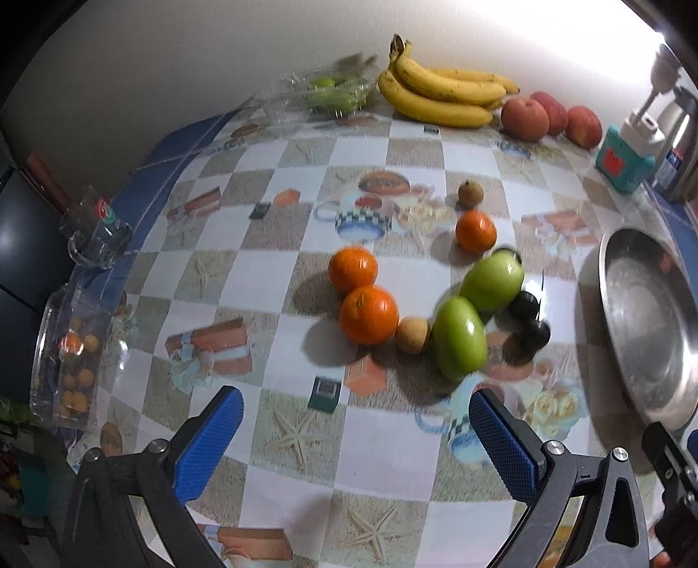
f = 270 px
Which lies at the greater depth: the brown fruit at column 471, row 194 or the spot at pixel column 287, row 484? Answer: brown fruit at column 471, row 194
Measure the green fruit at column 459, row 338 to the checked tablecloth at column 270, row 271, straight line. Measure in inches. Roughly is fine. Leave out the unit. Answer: 7
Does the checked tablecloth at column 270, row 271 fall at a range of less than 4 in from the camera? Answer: No
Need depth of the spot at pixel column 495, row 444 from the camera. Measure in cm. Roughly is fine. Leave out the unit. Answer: 7
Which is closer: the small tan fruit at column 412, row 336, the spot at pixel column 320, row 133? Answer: small tan fruit at column 412, row 336
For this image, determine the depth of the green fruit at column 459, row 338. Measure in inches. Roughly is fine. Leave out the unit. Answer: 6
